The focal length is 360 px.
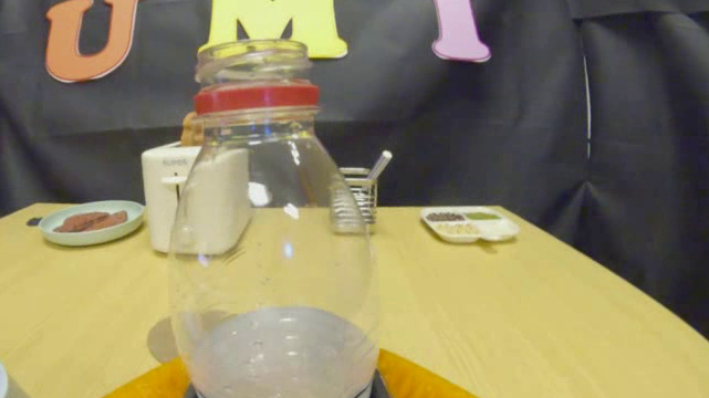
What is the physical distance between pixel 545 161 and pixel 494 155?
164 millimetres

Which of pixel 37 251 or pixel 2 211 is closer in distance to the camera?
pixel 37 251

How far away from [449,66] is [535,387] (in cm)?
78.8

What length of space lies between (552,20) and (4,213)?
5.805ft

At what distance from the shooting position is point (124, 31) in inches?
27.29

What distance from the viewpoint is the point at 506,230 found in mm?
570

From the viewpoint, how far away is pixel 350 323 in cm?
9.2

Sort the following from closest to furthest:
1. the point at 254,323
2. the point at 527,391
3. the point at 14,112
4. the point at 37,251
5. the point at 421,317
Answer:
1. the point at 254,323
2. the point at 527,391
3. the point at 421,317
4. the point at 37,251
5. the point at 14,112

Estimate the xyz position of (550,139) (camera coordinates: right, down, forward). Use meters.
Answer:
(0.536, -0.182, 0.868)

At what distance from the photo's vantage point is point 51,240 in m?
0.421

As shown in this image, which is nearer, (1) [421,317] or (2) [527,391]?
(2) [527,391]

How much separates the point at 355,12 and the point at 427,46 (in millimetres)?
193

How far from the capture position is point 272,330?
0.271 feet

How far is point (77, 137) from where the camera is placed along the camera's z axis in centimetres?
71.0

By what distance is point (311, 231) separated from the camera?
0.087 meters

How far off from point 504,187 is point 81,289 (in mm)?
916

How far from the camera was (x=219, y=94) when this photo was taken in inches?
3.23

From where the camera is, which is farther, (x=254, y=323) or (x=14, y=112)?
(x=14, y=112)

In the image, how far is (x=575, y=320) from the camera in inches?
12.70

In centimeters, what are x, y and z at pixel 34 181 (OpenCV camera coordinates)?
(-88.0, -6.8, 72.4)

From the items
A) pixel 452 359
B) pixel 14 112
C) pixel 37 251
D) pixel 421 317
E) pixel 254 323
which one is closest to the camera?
pixel 254 323

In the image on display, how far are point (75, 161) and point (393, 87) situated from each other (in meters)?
0.815

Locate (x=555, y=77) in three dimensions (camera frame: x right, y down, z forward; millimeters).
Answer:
(573, -377, 839)
